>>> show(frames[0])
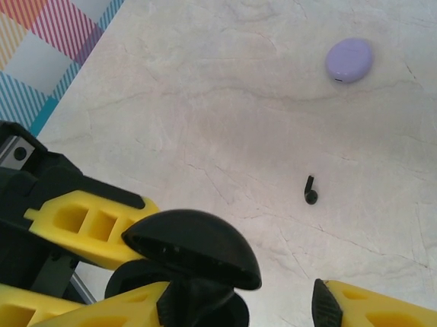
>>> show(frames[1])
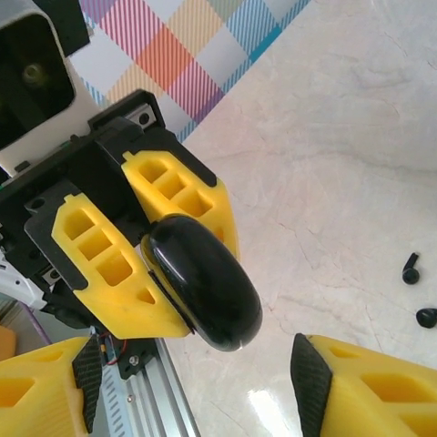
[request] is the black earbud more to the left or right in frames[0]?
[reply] Right
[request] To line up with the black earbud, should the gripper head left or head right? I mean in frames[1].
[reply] Right
